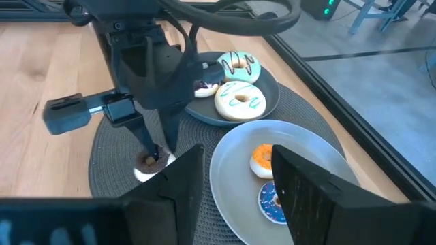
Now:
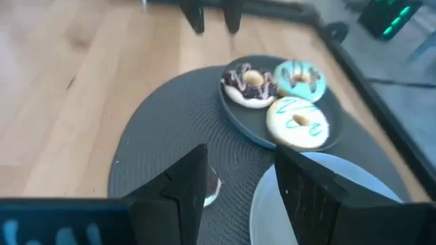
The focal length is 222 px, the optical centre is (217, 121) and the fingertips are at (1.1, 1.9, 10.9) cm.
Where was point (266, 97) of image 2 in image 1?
[211, 86]
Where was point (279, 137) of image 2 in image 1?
[226, 114]
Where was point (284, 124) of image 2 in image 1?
[228, 103]
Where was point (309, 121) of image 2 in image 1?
[249, 97]
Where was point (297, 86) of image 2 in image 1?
[236, 72]
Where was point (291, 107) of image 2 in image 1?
[233, 89]
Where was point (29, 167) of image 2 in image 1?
[14, 185]
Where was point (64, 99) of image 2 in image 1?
[32, 123]
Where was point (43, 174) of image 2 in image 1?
[29, 187]
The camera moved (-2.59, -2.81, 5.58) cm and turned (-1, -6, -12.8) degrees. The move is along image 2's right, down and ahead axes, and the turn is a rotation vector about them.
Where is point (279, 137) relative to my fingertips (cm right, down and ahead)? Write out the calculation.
In image 1: (226, 114)
Lens distortion: small
Without the rotation = (226, 114) rotated by (1, 6, 12.8) degrees = (251, 115)
Parallax in x = 251 - 279 = -28 px
Pixels from centre = 251 - 217 = 34 px
Depth = (focal length * move right - pixels from centre * move ahead) / parallax = (222 * (-2.59) - 34 * 5.58) / (-28) = (-574.98 - 189.72) / (-28) = -764.7 / (-28) = 27.3 cm
Right of the camera = (x - centre x) * depth / focal length = (279 - 217) * 27.3 / 222 = 7.6 cm
Down from the camera = (y - centre y) * depth / focal length = (137 - 121) * 27.3 / 222 = 2.0 cm
Offset = (right, down, depth) - fingertips = (7.6, 2.0, 27.3) - (1.1, 1.9, 10.9) = (6.5, 0.1, 16.4) cm
Would the fingertips close on that exact spot? no
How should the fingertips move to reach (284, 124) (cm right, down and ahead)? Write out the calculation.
In image 1: (228, 103)
Lens distortion: small
Without the rotation = (228, 103) rotated by (1, 6, 12.8) degrees = (256, 104)
Parallax in x = 256 - 284 = -28 px
Pixels from centre = 256 - 217 = 39 px
Depth = (focal length * move right - pixels from centre * move ahead) / parallax = (222 * (-2.59) - 39 * 5.58) / (-28) = (-574.98 - 217.62) / (-28) = -792.6 / (-28) = 28.3 cm
Right of the camera = (x - centre x) * depth / focal length = (284 - 217) * 28.3 / 222 = 8.5 cm
Down from the camera = (y - centre y) * depth / focal length = (124 - 121) * 28.3 / 222 = 0.4 cm
Offset = (right, down, depth) - fingertips = (8.5, 0.4, 28.3) - (1.1, 1.9, 10.9) = (7.4, -1.5, 17.4) cm
Would the fingertips close on that exact spot? no
